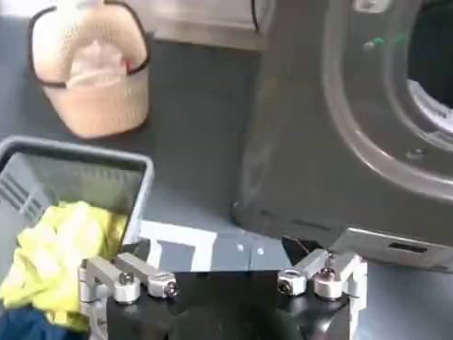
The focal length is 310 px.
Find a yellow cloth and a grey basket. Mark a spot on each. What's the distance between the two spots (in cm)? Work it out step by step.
Yellow cloth: at (57, 254), depth: about 56.3 cm
Grey basket: at (48, 175), depth: about 62.1 cm
Offset across the image: about 15.5 cm
Depth offset = 62.1 - 56.3 = 5.8 cm
Total distance = sqrt(offset across the image^2 + depth offset^2) = sqrt(15.5^2 + 5.8^2) = 16.5 cm
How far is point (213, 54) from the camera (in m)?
1.170
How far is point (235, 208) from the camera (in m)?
0.679
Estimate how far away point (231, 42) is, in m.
1.189
